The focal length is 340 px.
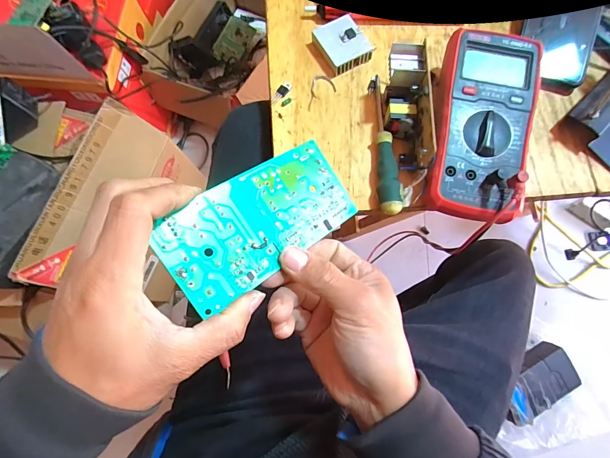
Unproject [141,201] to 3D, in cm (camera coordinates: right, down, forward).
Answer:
(-8.8, -1.5, 20.0)

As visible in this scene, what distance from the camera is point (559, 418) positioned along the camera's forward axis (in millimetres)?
695

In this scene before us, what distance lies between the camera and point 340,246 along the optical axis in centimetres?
28.5

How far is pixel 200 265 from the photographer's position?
0.230m

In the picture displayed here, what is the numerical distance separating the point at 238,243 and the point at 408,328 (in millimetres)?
280

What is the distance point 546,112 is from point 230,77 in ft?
2.658

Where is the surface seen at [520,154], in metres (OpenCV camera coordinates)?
(0.199, -0.069, 0.298)

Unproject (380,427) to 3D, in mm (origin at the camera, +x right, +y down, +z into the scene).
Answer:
(53, 137, 234)

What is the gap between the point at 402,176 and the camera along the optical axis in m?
0.349

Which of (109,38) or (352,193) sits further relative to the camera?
(109,38)

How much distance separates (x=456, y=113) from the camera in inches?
12.06

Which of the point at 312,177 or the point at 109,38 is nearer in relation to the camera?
the point at 312,177

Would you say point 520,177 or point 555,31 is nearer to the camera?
point 520,177

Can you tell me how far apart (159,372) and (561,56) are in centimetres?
46.3

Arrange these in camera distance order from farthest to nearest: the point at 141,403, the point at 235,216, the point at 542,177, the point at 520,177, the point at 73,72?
the point at 73,72 > the point at 542,177 > the point at 520,177 > the point at 235,216 > the point at 141,403

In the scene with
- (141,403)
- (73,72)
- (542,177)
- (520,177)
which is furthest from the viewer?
(73,72)

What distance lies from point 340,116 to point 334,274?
197 mm

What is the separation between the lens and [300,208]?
0.879 feet

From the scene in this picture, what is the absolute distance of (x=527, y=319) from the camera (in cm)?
47.5

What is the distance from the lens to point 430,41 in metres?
0.378

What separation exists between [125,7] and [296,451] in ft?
2.947

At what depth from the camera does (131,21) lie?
80.3cm

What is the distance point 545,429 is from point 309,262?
797 mm
